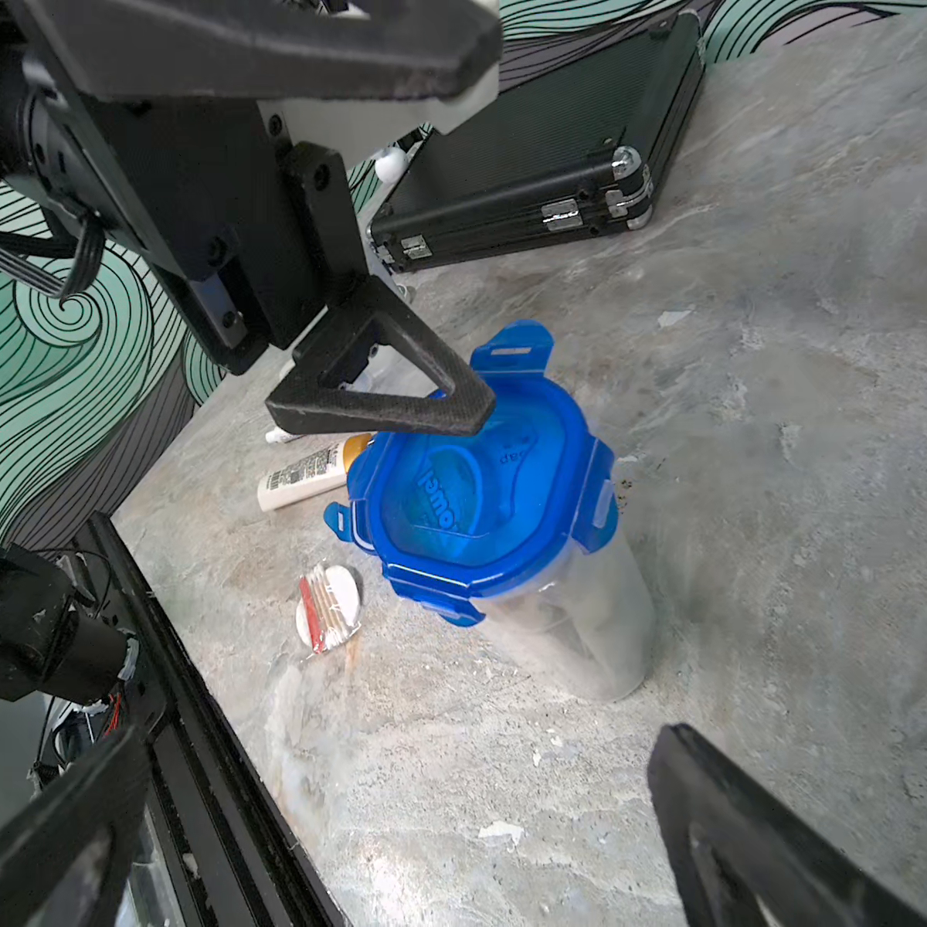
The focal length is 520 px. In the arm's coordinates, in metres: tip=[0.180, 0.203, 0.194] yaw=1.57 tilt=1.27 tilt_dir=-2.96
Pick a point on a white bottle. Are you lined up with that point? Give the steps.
White bottle: pixel (320, 471)
Going straight down, the gripper lands at: (628, 887)
Gap right in the image: about -0.171 m
Gap up in the image: about 0.275 m
Image right, in the arm's axes = (cos(yaw), sin(yaw)) = (cos(1.57), sin(1.57)) = (0.001, 1.000)
Image up, in the arm's axes = (-sin(yaw), cos(yaw)) = (-1.000, 0.001)
Move = gap right * image right + gap up * image up = -0.171 * (0.001, 1.000) + 0.275 * (-1.000, 0.001) = (-0.275, -0.171) m
Goal = tip + move = (0.180, 0.203) + (-0.275, -0.171) = (-0.095, 0.032) m
Distance to move = sqrt((-0.275)^2 + (-0.171)^2) = 0.324 m
Lined up (within 0.02 m)? 0.324 >= 0.02, so no
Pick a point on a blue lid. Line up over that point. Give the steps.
Blue lid: pixel (469, 510)
Going straight down, the gripper lands at: (628, 887)
Gap right in the image: about 0.003 m
Gap up in the image: about 0.085 m
Image right, in the arm's axes = (cos(yaw), sin(yaw)) = (cos(1.57), sin(1.57)) = (0.001, 1.000)
Image up, in the arm's axes = (-sin(yaw), cos(yaw)) = (-1.000, 0.001)
Move = gap right * image right + gap up * image up = 0.003 * (0.001, 1.000) + 0.085 * (-1.000, 0.001) = (-0.085, 0.003) m
Goal = tip + move = (0.180, 0.203) + (-0.085, 0.003) = (0.095, 0.206) m
Distance to move = sqrt((-0.085)^2 + 0.003^2) = 0.085 m
Already lined up (within 0.02 m)? 0.085 >= 0.02, so no
